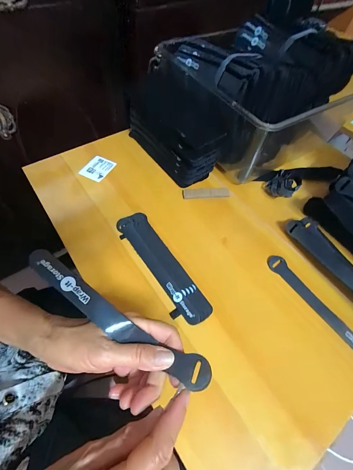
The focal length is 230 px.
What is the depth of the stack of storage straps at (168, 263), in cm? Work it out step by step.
Edges: (123, 217), (200, 323)
True span ≈ 19.9 cm
Span in pixels = √((200 − 123)² + (323 − 217)²) = 131 px
Distance from the camera = focal length × true span ÷ span in pixels = 230 × 19.9 ÷ 131 = 34.9 cm
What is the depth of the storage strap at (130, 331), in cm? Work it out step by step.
Edges: (29, 261), (209, 384)
True span ≈ 19.7 cm
Span in pixels = √((209 − 29)² + (384 − 261)²) = 218 px
Distance from the camera = focal length × true span ÷ span in pixels = 230 × 19.7 ÷ 218 = 20.8 cm
